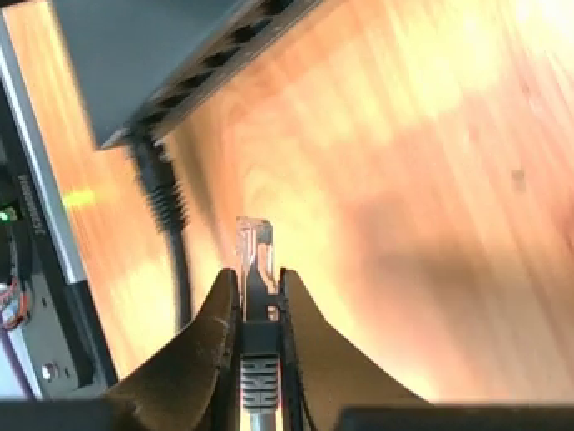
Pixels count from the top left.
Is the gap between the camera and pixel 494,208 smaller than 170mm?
Yes.
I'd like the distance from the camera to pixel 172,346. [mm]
About 98mm.
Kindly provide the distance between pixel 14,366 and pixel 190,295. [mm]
About 269mm.
